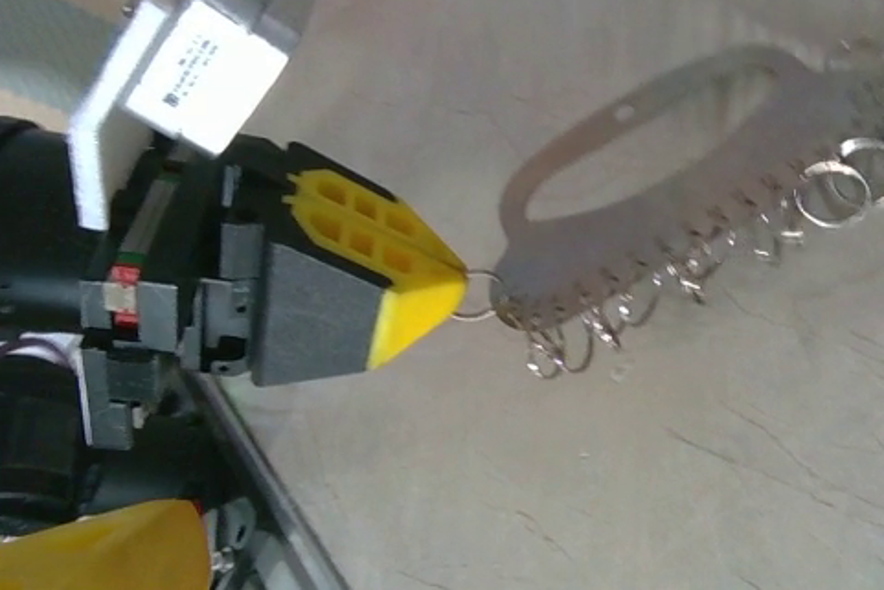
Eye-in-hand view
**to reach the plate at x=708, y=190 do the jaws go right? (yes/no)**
Yes.

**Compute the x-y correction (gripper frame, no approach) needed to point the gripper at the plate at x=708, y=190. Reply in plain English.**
Go 5.7 cm to the right and 2.3 cm down.

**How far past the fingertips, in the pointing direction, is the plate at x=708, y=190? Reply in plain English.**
19.0 cm from the fingertips.

